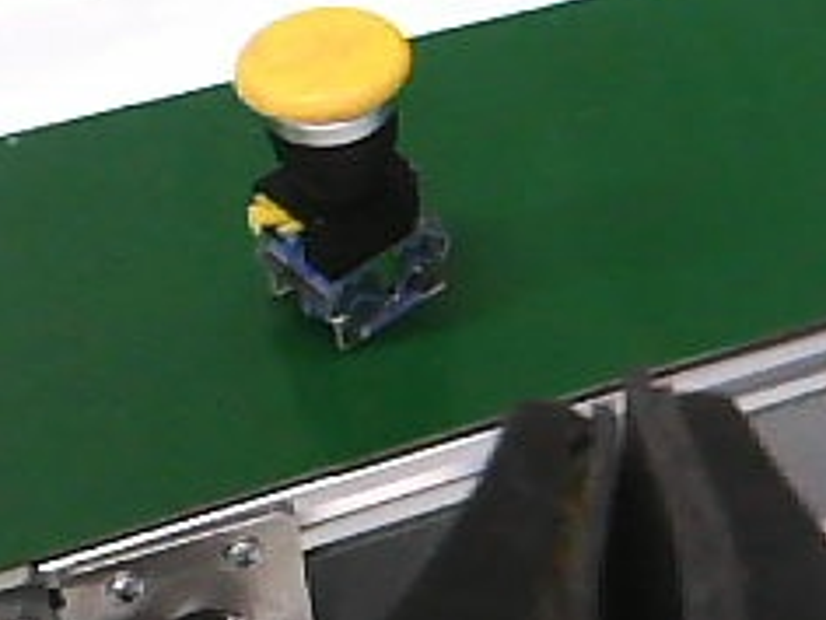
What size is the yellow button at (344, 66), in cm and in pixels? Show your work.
Real size: about 3.7 cm
Edge pixels: (239, 66), (411, 66)
Size in the image = 411 - 239 = 172 px
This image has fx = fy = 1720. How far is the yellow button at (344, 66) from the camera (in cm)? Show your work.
Depth = focal length * real size / size in the image = 1720 * 3.7 / 172 = 37.0 cm
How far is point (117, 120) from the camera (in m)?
0.472
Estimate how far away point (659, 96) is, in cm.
47.4
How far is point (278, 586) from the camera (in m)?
0.377
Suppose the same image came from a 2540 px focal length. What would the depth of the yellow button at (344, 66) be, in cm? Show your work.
Depth = focal length * real size / size in the image = 2540 * 3.7 / 172 = 54.6 cm
